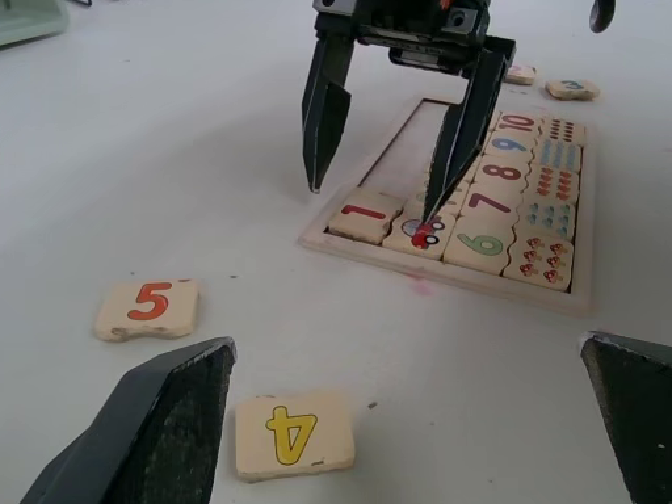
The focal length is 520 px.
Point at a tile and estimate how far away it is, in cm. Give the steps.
Location: (286, 436)
Edges: (235, 441), (350, 427)
Apparent size = sqrt((350 - 235)^2 + (441 - 427)^2) = 116 px
True size: about 3.5 cm
Depth = focal length * true size / apparent size = 520 * 3.5 / 116 = 15.7 cm
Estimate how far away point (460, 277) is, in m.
0.22
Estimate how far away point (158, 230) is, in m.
0.24
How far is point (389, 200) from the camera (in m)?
0.26
